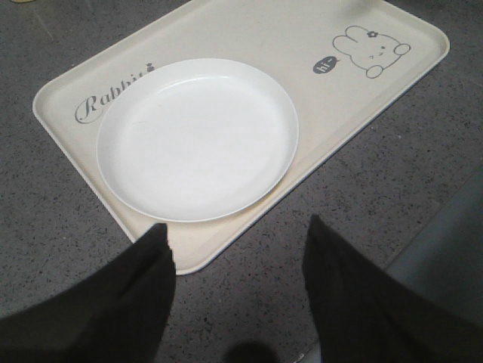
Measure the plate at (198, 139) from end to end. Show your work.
Real span ~ 18.3 cm
Endpoints: (97, 139), (297, 139)
Apparent span = 297 - 97 = 200 px
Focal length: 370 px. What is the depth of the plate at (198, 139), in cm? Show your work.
Depth = focal length * real span / apparent span = 370 * 18.3 / 200 = 33.9 cm
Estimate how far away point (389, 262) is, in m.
0.28
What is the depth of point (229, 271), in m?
0.29
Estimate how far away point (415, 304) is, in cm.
7.4
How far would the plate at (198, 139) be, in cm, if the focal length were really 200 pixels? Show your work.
Depth = focal length * real span / apparent span = 200 * 18.3 / 200 = 18.3 cm
